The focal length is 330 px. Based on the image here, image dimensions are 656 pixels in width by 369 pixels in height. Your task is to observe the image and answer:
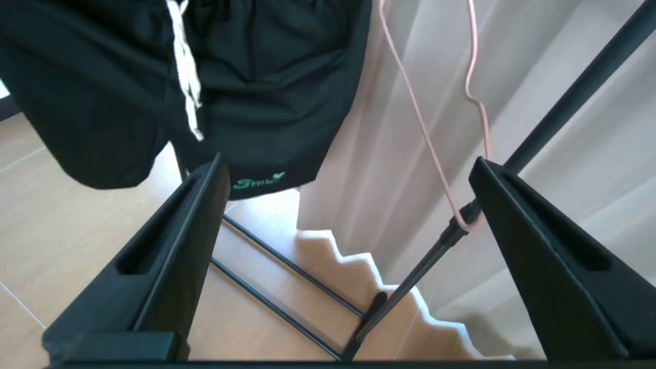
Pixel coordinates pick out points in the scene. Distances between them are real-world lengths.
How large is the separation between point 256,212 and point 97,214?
582mm

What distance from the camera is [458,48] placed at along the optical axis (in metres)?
0.571

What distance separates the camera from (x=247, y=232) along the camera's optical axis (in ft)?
4.166

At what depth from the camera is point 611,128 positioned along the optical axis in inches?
19.93

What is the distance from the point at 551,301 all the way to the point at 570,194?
648 mm

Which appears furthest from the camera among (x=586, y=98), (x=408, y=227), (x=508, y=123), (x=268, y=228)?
(x=268, y=228)

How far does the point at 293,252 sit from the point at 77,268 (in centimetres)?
73.5

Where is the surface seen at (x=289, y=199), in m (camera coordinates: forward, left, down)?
(1.396, 0.152, 0.060)

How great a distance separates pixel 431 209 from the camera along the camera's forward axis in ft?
2.956

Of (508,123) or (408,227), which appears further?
(408,227)

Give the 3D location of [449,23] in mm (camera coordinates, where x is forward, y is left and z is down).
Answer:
(549, -211, -276)

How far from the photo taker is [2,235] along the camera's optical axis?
1101mm

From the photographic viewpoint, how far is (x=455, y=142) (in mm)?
709

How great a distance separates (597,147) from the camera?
1.759ft

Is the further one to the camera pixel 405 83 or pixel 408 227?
pixel 408 227

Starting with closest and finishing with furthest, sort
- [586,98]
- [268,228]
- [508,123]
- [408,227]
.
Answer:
[586,98] → [508,123] → [408,227] → [268,228]

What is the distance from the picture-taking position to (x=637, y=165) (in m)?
0.514

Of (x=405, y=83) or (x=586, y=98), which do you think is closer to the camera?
(x=586, y=98)

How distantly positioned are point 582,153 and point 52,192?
1.632 metres

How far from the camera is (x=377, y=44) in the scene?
0.653m

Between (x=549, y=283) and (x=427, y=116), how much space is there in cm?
64.8

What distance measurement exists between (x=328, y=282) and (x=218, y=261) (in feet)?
1.347

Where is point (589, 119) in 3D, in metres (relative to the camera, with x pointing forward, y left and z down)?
(0.520, -0.428, -0.107)
